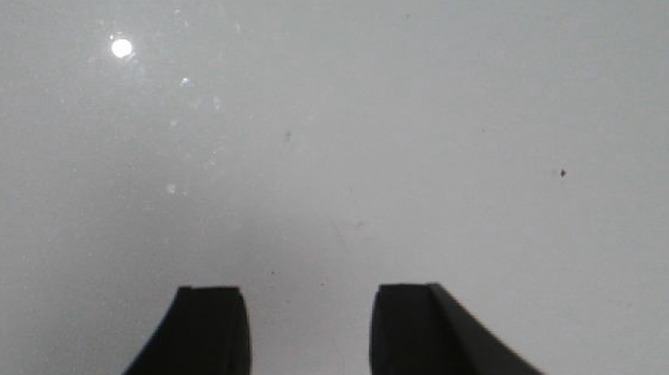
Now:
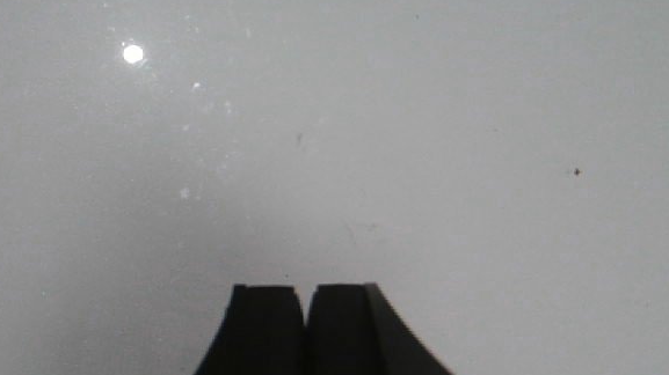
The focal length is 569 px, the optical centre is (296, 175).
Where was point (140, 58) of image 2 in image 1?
[129, 52]
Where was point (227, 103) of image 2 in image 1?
[216, 99]
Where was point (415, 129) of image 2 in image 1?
[404, 128]
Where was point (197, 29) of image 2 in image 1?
[187, 24]
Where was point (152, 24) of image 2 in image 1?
[141, 18]
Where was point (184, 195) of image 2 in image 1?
[171, 190]
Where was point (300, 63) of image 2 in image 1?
[290, 59]
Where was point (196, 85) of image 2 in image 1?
[185, 80]
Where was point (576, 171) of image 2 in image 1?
[562, 173]
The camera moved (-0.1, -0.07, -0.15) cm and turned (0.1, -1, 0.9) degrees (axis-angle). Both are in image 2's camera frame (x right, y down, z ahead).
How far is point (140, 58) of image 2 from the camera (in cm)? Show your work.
In image 1: (129, 52)
Lens distortion: small
With the camera's turn undone = (129, 52) rotated by (-0.1, 1, -0.9) degrees = (138, 56)
Disparity in x = 138 - 140 = -2 px, too small to triangulate
Depth: about 32.3 cm
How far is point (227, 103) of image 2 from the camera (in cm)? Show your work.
In image 1: (216, 99)
Lens distortion: small
With the camera's turn undone = (216, 99) rotated by (-0.1, 1, -0.9) degrees = (225, 101)
Disparity in x = 225 - 227 = -2 px, too small to triangulate
Depth: about 31.6 cm
